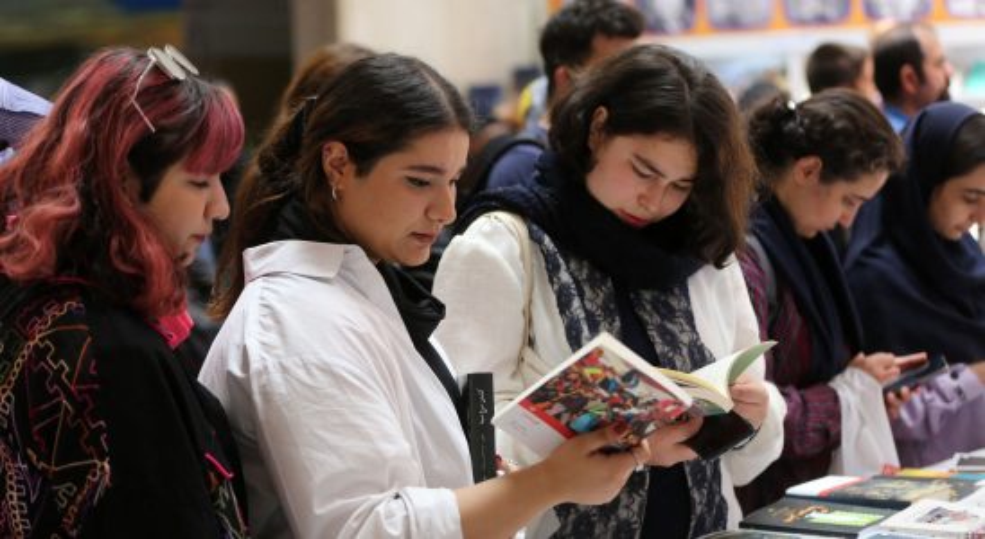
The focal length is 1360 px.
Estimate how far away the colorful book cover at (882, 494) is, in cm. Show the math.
Opposite edges: (785, 493), (974, 491)
True size ≈ 37.0 cm
Apparent size = √((974 − 785)² + (493 − 491)²) = 189 px
Distance = focal length × true size / apparent size = 1360 × 37.0 / 189 = 266.2 cm
